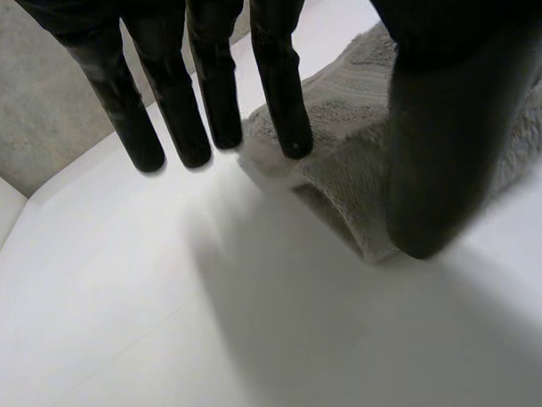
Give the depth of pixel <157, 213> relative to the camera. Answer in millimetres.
That's 280 millimetres.
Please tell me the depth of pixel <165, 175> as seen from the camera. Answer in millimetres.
Depth: 334 millimetres.
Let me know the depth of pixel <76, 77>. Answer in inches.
The camera is 22.8 inches from pixel <76, 77>.
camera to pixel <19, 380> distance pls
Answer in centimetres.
Around 20.6 centimetres.
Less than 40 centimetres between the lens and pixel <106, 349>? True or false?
True.
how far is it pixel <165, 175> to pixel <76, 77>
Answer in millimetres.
The distance is about 378 millimetres.
